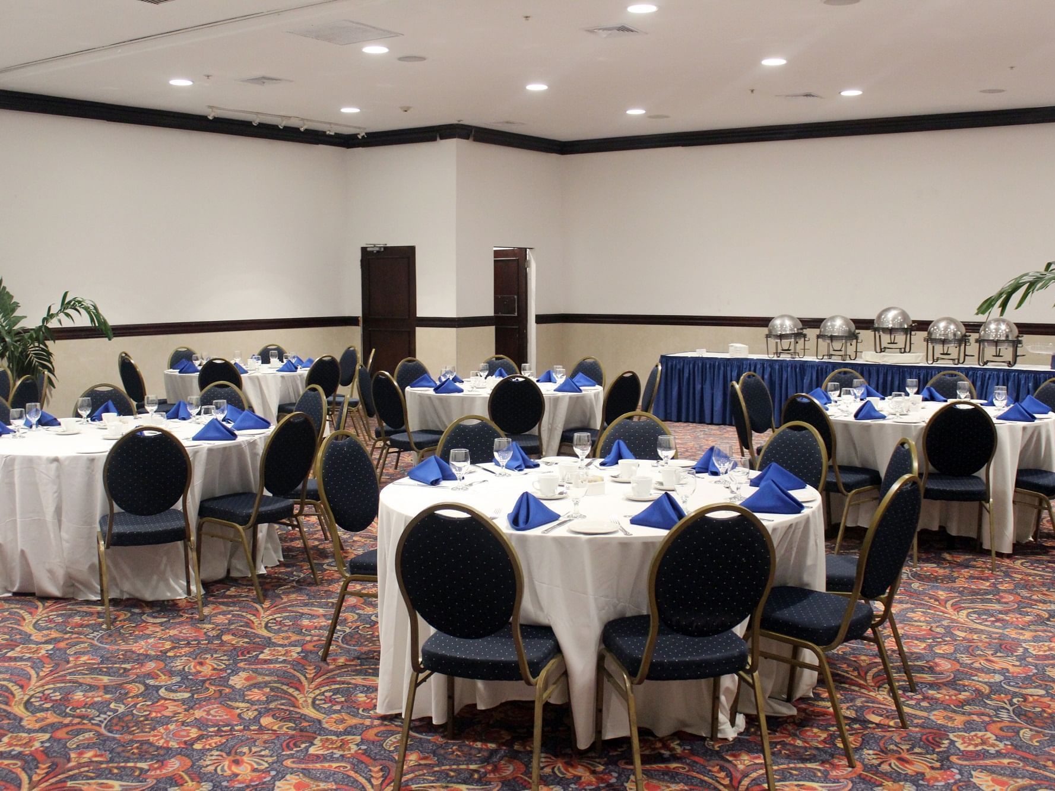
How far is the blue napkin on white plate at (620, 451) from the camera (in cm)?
494.9
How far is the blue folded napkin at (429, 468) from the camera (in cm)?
444.5
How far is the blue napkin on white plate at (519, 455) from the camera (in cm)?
483.2
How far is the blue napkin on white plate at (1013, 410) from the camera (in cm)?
652.0
